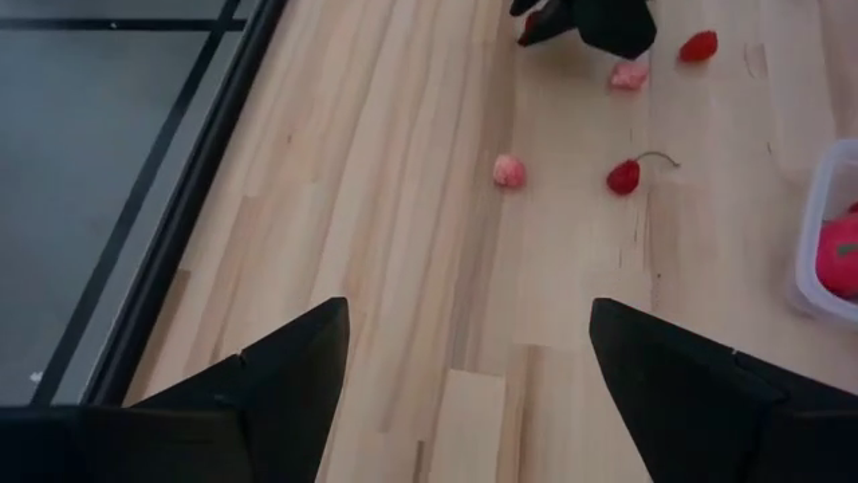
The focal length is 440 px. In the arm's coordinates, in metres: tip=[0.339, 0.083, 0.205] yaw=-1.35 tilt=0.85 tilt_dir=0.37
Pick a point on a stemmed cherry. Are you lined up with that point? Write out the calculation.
Stemmed cherry: pixel (624, 175)
Where the gripper would land if lowered straight down: (501, 417)
Gap right in the picture ≈ 0.108 m
Gap up in the picture ≈ 0.170 m
Picture right, in the arm's axes = (cos(yaw), sin(yaw)) = (cos(-1.35), sin(-1.35)) = (0.219, -0.976)
Picture up, in the arm's axes = (-sin(yaw), cos(yaw)) = (0.976, 0.219)
Move = gap right × picture right + gap up × picture up = 0.108 × (0.219, -0.976) + 0.170 × (0.976, 0.219) = (0.190, -0.068) m
New position = tip + move = (0.339, 0.083) + (0.190, -0.068) = (0.529, 0.015) m
Length of the move = √(0.190² + (-0.068)²) = 0.202 m
Lined up (within 0.02 m)? 0.202 ≥ 0.02, so no
